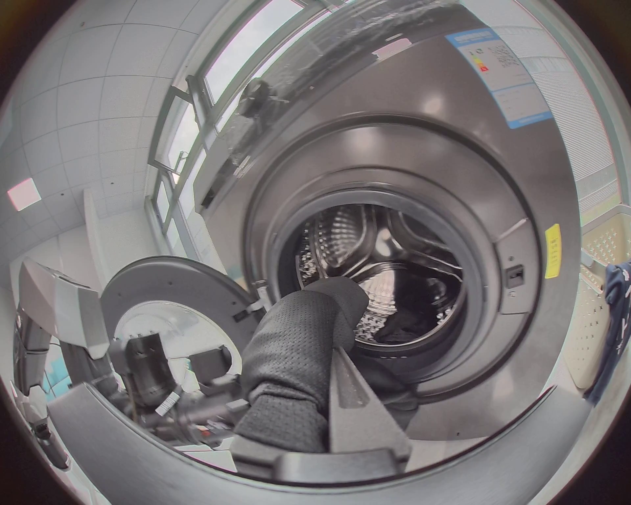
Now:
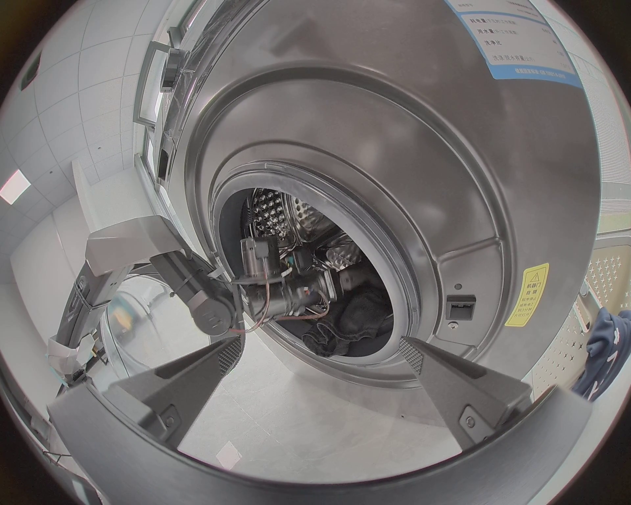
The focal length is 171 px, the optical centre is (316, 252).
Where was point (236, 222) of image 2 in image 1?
[291, 247]
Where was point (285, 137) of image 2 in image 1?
[383, 164]
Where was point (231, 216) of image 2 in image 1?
[292, 240]
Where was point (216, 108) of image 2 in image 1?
[311, 136]
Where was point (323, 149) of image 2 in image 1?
[415, 172]
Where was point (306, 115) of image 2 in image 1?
[404, 149]
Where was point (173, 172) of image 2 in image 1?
[226, 197]
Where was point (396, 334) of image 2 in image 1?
[470, 320]
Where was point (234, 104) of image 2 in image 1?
[333, 135]
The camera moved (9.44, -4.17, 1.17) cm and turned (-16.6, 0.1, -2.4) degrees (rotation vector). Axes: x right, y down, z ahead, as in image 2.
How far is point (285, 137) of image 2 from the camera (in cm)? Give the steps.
Match in image 1: (383, 164)
Lens distortion: too large to triangulate
Depth ≈ 11.1 cm
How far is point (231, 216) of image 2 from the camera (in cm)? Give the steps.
Match in image 1: (292, 240)
Lens distortion: too large to triangulate
Depth ≈ 24.2 cm
